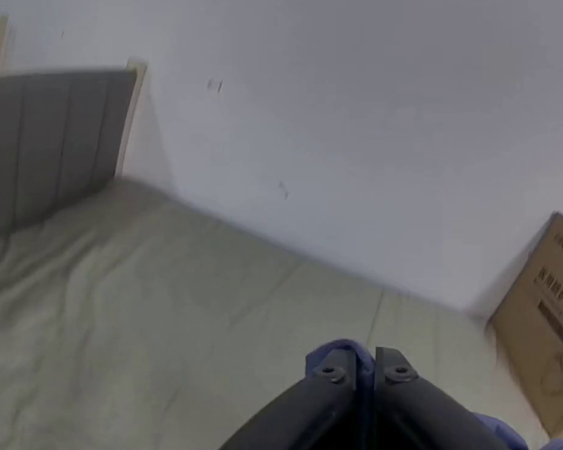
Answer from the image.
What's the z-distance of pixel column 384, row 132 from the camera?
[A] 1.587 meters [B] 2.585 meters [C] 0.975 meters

C

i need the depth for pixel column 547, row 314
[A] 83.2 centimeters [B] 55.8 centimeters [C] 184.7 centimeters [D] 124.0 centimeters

A

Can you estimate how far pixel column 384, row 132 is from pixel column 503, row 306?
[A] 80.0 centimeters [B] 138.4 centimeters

A

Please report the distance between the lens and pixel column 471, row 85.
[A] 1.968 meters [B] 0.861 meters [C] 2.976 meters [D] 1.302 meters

B

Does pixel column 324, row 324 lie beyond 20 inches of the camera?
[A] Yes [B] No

A

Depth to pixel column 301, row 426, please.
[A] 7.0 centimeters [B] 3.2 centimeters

A

